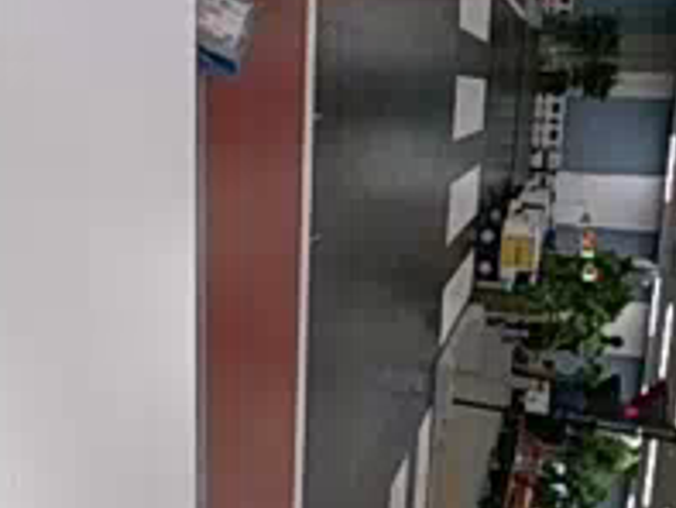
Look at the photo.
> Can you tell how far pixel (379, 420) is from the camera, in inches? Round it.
I'd say 191 inches.
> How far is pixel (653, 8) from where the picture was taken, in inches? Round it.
Depth: 497 inches.
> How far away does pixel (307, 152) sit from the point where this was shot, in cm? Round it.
About 309 centimeters.
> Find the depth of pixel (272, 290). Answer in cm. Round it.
That's 290 centimeters.
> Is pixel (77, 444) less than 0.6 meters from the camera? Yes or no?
yes
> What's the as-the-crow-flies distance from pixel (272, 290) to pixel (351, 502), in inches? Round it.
Best guess: 77 inches.
